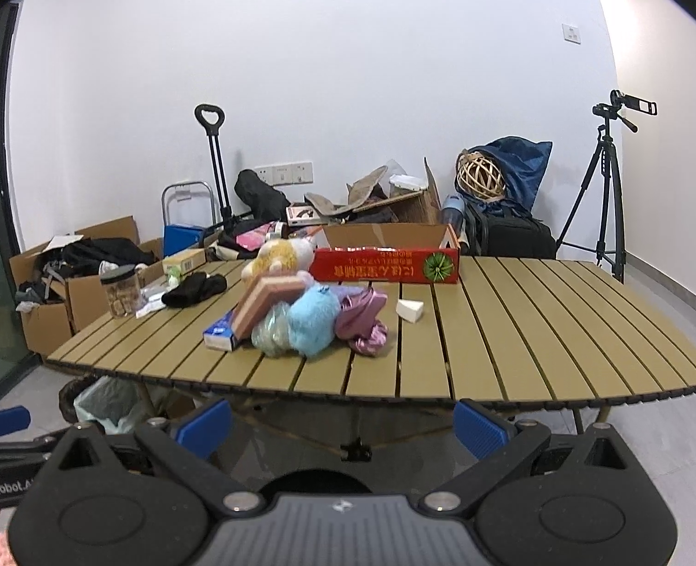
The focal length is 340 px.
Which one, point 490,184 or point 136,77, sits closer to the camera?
point 490,184

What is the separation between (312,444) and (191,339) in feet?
0.850

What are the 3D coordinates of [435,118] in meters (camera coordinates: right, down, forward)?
(0.352, -0.678, 1.253)

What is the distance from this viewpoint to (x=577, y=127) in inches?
45.00

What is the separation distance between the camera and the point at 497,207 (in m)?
1.130

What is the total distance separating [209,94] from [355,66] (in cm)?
67.0

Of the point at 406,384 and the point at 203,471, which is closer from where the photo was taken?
the point at 203,471

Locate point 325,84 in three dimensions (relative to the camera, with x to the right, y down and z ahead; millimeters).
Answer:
(-91, -838, 1262)

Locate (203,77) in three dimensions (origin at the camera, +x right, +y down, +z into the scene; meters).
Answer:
(-0.664, -0.981, 1.292)

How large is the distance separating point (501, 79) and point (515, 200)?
56.3cm

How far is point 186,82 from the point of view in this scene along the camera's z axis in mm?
1303

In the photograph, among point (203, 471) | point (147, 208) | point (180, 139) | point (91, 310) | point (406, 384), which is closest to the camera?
point (203, 471)

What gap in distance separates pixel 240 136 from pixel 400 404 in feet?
4.615

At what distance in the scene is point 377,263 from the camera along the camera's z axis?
0.665 m

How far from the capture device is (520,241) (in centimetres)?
96.7

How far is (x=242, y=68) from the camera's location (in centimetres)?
126.5

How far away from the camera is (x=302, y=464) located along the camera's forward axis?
846mm

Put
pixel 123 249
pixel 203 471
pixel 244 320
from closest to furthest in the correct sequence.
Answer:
pixel 203 471 → pixel 244 320 → pixel 123 249

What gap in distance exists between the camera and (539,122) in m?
1.176

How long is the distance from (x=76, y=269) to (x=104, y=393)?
2.125ft

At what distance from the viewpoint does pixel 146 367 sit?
1.423ft

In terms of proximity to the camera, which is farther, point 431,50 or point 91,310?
point 431,50

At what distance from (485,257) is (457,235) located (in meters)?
0.129
